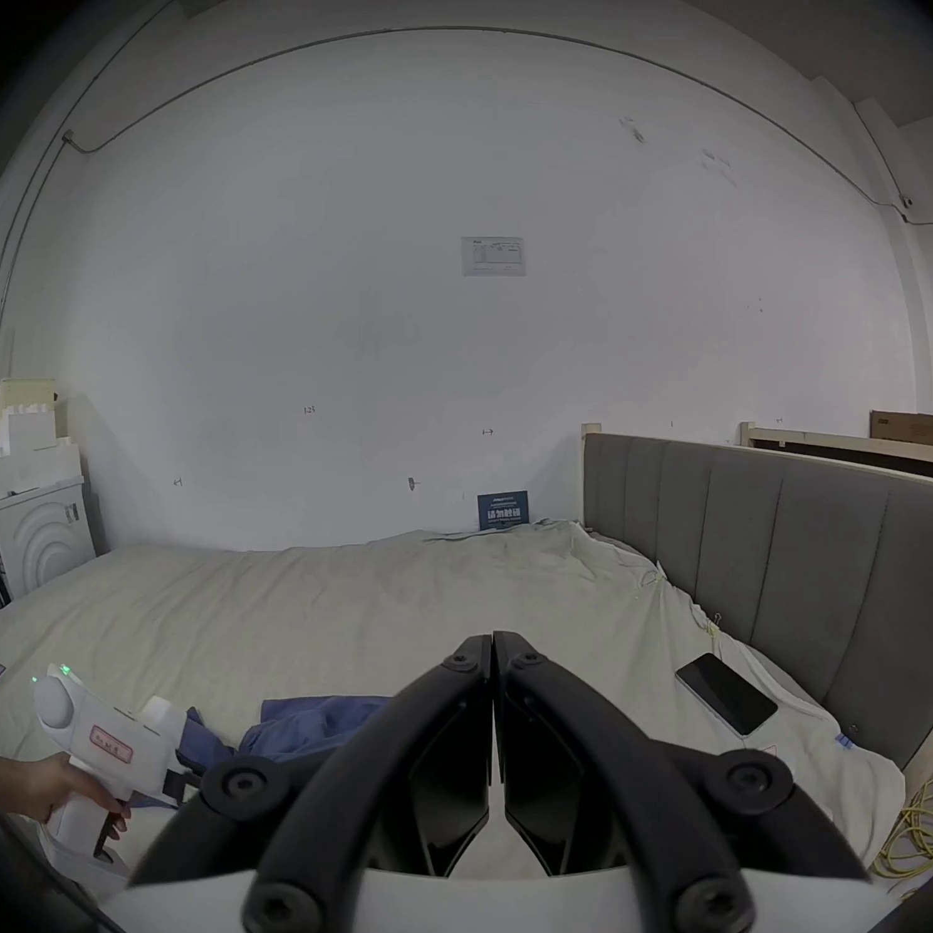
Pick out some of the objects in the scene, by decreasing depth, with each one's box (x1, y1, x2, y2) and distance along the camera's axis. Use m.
1. dark blue sign: [477, 491, 530, 530]; 1.255 m
2. blue folded cloth: [178, 696, 388, 771]; 0.339 m
3. black smartphone: [675, 654, 777, 736]; 0.330 m

